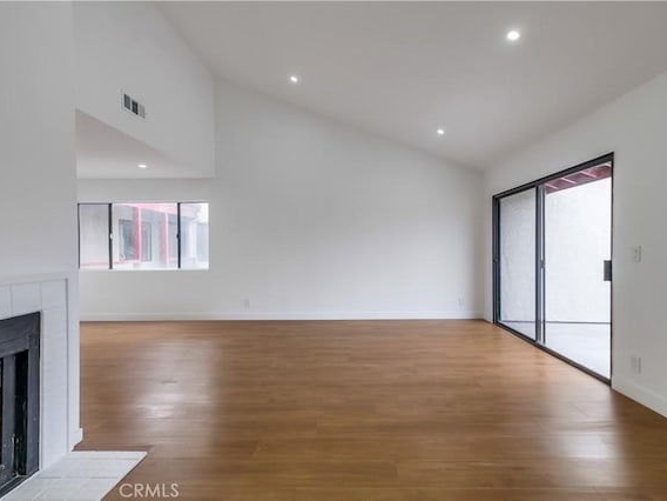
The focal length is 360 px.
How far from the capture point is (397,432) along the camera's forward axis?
7.95 ft

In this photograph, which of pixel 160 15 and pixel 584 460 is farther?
pixel 160 15

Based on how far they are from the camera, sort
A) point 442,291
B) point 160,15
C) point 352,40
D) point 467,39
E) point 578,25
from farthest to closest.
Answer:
1. point 442,291
2. point 160,15
3. point 352,40
4. point 467,39
5. point 578,25

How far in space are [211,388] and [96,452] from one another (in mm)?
1035

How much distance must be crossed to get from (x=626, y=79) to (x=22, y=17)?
3980 mm

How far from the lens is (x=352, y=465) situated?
2.07 m

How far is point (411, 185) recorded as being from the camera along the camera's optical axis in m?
6.10

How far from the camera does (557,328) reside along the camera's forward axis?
4.77 m

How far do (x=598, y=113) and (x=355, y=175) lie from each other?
3.54m

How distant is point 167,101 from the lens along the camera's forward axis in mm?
4465

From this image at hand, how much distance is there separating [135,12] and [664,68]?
4687 mm

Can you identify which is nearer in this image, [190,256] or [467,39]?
[467,39]

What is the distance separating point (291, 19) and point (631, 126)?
314 centimetres

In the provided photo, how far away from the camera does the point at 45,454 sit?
213 cm

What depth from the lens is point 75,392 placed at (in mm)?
2357

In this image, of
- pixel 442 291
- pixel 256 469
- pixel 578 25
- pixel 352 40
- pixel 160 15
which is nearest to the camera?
pixel 256 469

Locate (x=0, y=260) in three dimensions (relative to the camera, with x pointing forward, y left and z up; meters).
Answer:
(1.89, 1.69, -0.05)

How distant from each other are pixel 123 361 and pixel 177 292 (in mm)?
2282

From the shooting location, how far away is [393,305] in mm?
6131

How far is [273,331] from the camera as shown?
17.8 feet

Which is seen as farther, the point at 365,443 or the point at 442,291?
the point at 442,291

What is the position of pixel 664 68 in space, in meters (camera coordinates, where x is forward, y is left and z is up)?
(2.50, -2.33, 1.28)

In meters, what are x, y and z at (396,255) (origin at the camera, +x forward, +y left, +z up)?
(6.11, -1.07, -0.09)
